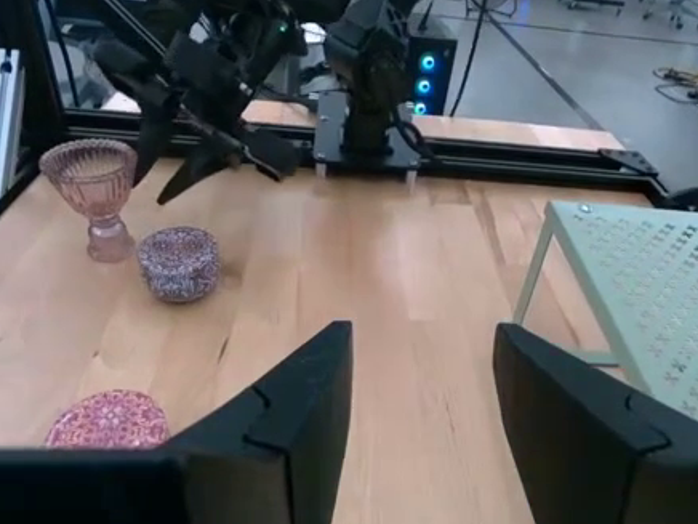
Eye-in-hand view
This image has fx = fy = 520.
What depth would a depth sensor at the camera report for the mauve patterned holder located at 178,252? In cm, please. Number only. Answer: 41
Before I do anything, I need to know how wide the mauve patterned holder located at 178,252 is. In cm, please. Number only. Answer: 6
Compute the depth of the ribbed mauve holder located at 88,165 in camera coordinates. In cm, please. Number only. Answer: 42
